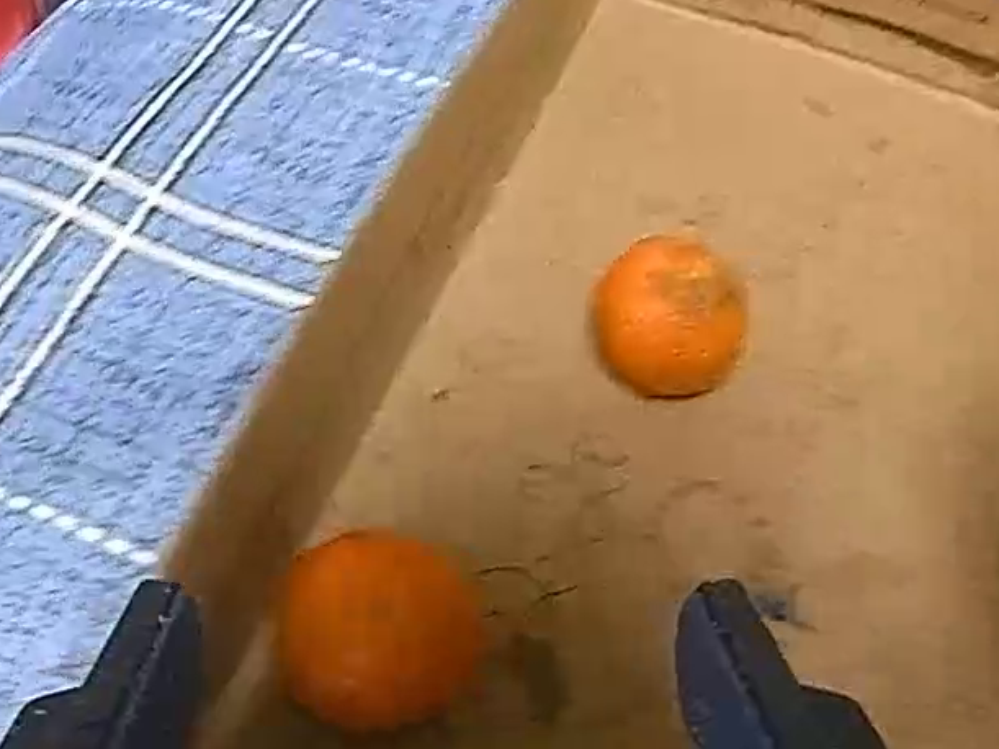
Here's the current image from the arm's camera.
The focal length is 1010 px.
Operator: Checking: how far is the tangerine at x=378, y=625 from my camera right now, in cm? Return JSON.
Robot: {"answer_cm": 15}
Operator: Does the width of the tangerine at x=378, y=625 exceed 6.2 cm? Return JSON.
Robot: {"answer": false}
